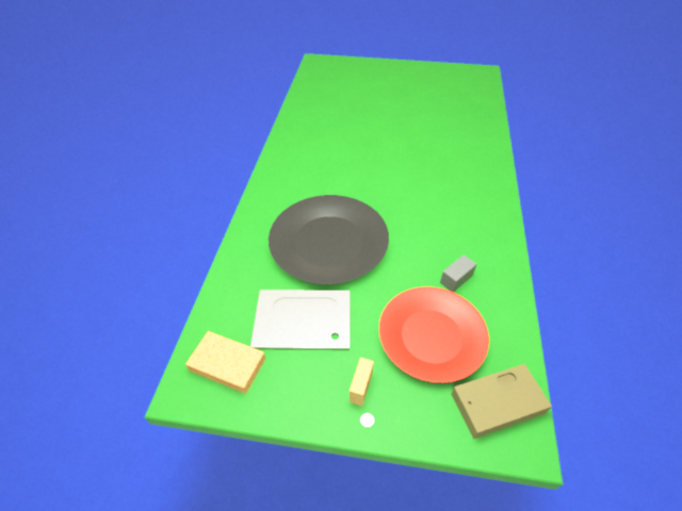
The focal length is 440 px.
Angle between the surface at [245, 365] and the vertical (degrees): 90
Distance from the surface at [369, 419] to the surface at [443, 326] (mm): 193
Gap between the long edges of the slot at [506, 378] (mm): 15
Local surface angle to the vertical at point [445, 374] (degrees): 67
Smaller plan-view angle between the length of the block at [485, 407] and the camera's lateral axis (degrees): 18
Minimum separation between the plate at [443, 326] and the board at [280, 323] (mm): 47
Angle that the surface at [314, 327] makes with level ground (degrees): 0
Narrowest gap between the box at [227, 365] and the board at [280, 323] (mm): 5
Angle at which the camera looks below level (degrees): 50
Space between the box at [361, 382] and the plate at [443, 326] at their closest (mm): 30
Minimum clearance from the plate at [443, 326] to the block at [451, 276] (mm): 12
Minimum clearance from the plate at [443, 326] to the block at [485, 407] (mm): 10
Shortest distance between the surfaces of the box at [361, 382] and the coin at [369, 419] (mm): 12
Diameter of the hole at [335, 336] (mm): 14
